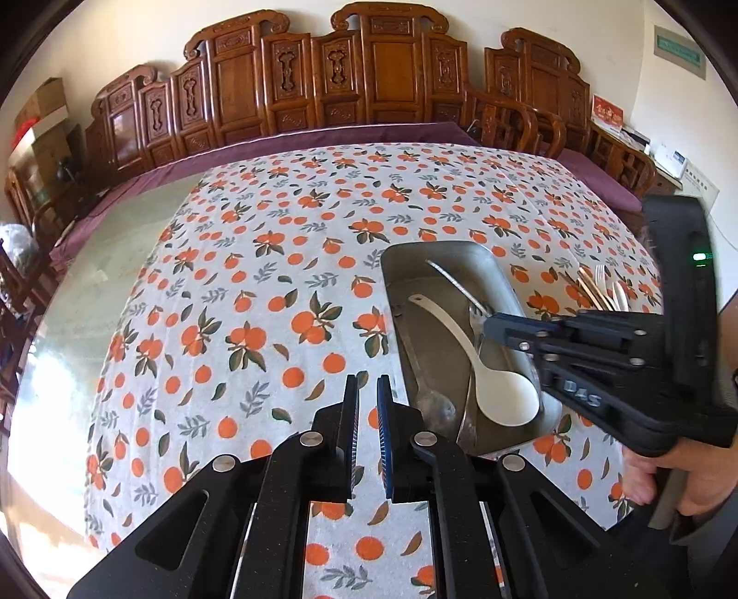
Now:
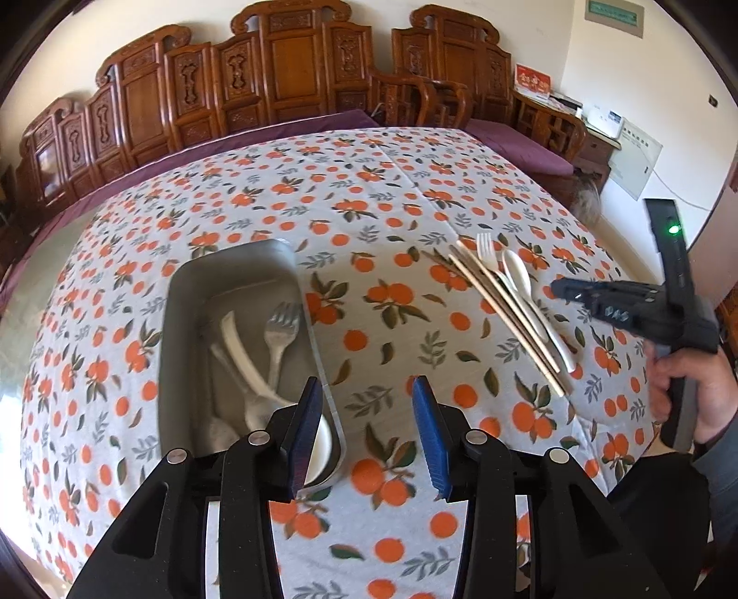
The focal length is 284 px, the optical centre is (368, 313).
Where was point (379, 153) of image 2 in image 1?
[502, 176]
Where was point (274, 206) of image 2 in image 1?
[430, 208]
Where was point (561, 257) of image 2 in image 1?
[644, 291]
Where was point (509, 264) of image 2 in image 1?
[616, 292]
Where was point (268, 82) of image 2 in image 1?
[368, 82]
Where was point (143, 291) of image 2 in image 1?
[304, 264]
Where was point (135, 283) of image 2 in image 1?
[288, 254]
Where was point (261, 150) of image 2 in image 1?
[390, 151]
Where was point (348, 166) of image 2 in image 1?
[482, 184]
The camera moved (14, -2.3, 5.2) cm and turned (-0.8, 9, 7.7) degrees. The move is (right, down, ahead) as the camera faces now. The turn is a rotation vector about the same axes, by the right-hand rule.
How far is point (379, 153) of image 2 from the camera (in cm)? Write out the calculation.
In image 1: (502, 176)
Lens distortion: too large to triangulate
Depth: about 48.9 cm
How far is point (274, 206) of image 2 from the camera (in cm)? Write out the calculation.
In image 1: (430, 208)
Lens distortion: too large to triangulate
Depth: about 36.8 cm
